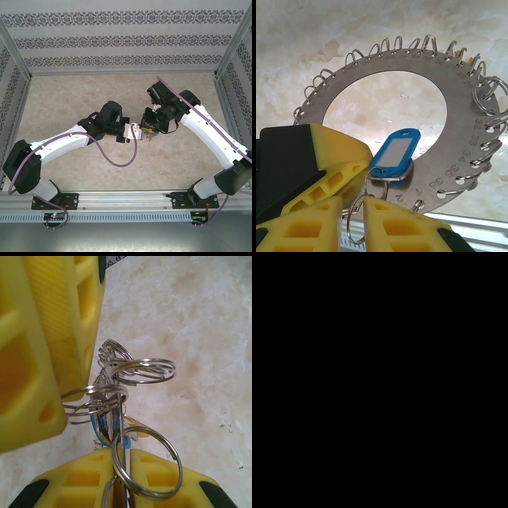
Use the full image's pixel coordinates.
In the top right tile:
The blue key near (x=396, y=152) is located 4 centimetres from the end effector's fingertips.
